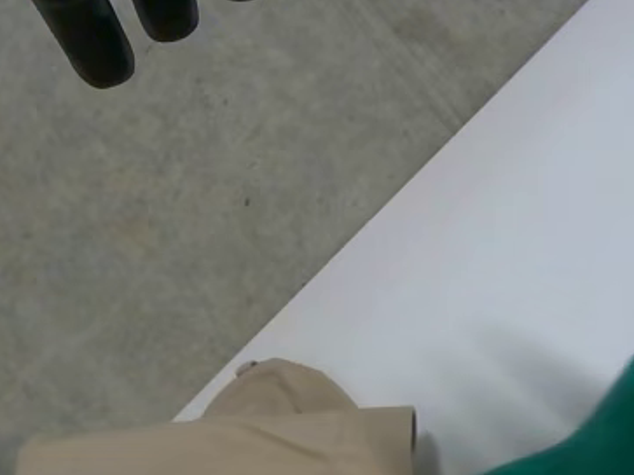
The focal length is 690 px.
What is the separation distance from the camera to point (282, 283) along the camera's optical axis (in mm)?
690

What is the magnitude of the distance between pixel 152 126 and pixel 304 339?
9.48 inches

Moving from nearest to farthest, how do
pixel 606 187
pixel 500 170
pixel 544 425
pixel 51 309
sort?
pixel 544 425
pixel 606 187
pixel 500 170
pixel 51 309

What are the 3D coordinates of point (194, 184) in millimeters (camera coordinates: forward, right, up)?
(658, -114, 50)

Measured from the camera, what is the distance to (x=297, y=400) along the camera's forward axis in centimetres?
45.1

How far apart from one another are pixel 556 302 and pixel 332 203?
357 mm

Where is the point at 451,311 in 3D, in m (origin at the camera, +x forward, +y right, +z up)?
(0.429, 0.086, -0.047)

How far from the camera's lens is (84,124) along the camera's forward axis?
0.63 metres

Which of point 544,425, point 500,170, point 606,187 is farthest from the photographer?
point 500,170

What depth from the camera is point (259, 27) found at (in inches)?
25.32

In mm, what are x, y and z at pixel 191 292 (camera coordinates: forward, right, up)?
(675, -120, -53)

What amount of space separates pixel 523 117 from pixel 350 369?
0.895 feet

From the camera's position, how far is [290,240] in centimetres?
68.4

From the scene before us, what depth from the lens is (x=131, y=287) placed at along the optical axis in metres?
0.66

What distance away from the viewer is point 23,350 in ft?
2.15

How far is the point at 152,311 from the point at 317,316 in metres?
0.17

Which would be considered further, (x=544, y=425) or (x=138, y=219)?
(x=138, y=219)

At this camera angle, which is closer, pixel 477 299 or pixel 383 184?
pixel 477 299

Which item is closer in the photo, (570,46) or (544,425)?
(544,425)

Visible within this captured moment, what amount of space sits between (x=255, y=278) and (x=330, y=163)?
0.14 m

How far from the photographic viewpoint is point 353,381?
45.7cm

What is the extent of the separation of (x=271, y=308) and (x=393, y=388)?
294mm

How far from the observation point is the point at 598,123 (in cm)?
46.5
